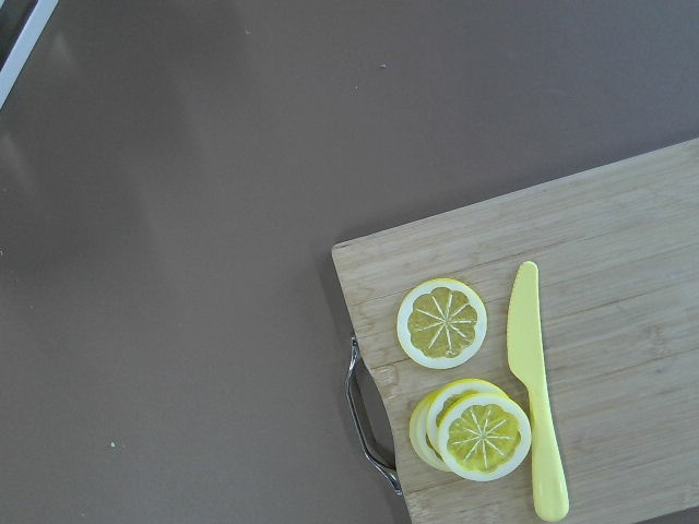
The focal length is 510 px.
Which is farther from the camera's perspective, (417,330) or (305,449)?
(305,449)

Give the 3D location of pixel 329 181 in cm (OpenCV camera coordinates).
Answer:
(-1.4, -5.5, 33.6)

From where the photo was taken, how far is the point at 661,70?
327 millimetres

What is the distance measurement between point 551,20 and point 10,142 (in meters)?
0.363

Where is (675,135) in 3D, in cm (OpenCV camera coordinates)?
(21.2, -8.4, 33.0)

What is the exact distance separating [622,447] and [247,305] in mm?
265

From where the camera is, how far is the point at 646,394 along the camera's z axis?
1.081ft

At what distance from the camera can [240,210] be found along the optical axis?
339 mm

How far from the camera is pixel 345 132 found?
333 millimetres

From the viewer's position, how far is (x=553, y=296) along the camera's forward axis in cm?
32.5

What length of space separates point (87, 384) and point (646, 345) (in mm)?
374

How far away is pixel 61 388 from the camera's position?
0.352 meters

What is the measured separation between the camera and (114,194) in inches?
13.34

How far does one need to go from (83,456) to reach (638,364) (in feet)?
1.252

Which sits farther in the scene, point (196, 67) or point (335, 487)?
point (335, 487)

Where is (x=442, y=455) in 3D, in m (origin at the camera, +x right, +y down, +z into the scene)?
(0.058, 0.120, 0.320)

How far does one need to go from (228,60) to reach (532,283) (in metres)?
0.242

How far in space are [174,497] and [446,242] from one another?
259mm

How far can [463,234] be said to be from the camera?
1.056 ft

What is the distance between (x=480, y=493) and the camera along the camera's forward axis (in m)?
0.338
